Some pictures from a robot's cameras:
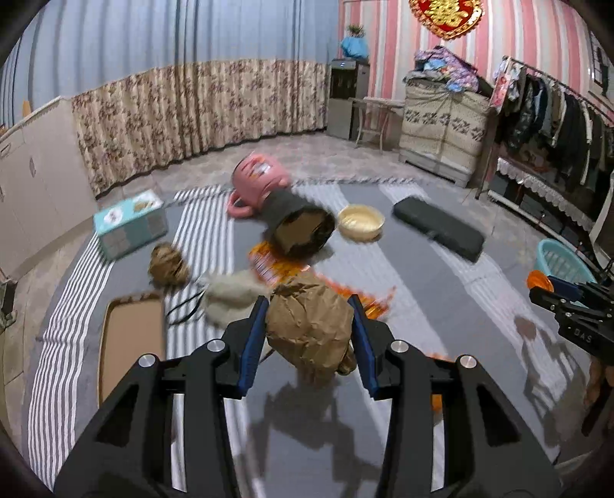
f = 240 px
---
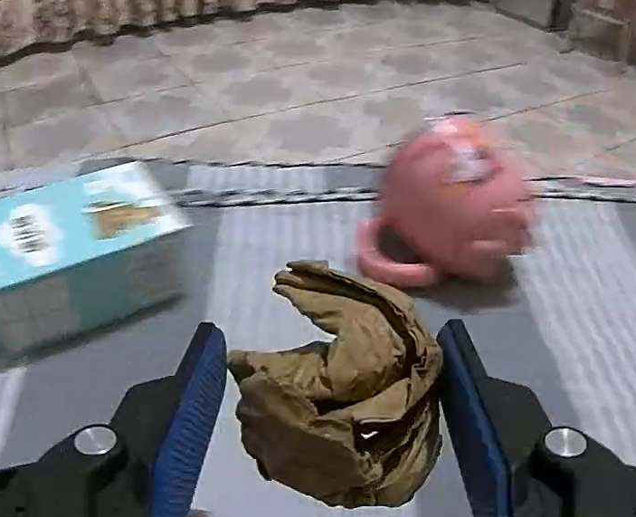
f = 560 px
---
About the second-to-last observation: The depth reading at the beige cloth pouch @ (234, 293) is 194 mm.
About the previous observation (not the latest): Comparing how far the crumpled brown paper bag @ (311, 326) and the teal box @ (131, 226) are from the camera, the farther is the teal box.
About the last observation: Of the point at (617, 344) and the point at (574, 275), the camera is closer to the point at (617, 344).
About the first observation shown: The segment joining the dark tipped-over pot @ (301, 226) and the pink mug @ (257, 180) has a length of 103 mm.
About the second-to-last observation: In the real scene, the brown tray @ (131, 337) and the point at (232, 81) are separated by 2468 mm, point to point.
